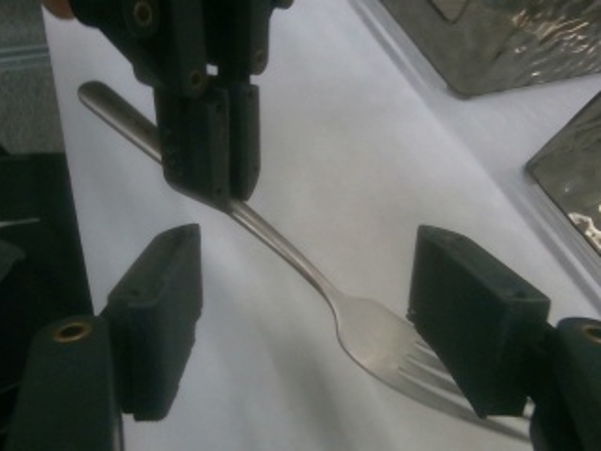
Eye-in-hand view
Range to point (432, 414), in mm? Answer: Roughly 170 millimeters from the viewpoint.
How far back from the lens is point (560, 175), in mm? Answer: Estimated at 237 millimeters.
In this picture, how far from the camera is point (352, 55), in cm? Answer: 28.4 centimeters from the camera.
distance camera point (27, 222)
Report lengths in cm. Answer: Somewhere near 29.8 centimeters.
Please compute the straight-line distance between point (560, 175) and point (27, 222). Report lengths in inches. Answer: Close to 14.2 inches.
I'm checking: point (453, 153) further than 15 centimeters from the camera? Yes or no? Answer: Yes.
